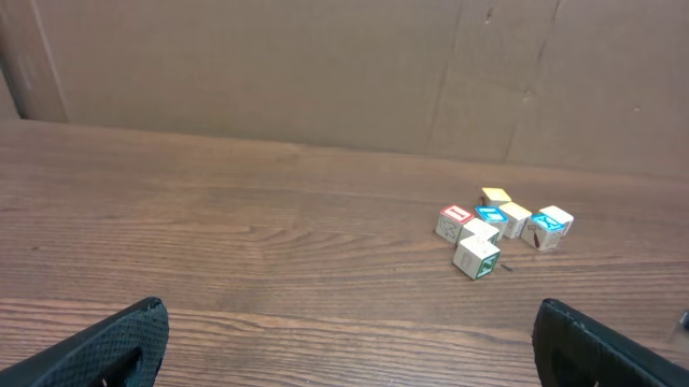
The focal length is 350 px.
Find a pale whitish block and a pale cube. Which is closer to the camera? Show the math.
Pale whitish block: at (477, 254), depth ≈ 34.9 cm
Pale cube: at (544, 230), depth ≈ 40.5 cm
Depths: 34.9 < 40.5
Closer: pale whitish block
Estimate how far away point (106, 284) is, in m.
0.307
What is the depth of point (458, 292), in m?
0.340
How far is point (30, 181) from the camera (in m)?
0.437
